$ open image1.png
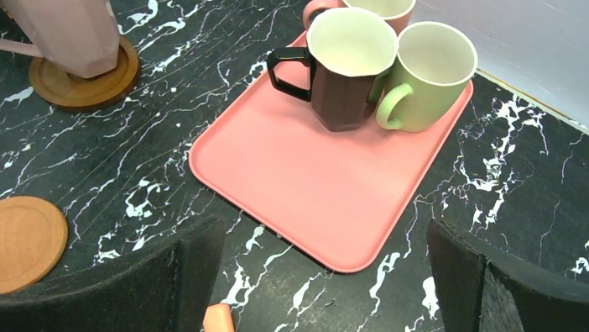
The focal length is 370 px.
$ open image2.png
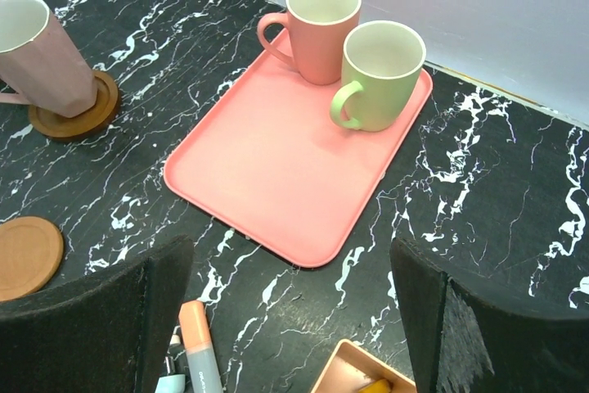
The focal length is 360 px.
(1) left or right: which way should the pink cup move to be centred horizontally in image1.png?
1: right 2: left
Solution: 1: right
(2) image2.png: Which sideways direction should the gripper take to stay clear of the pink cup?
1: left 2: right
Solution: 2: right
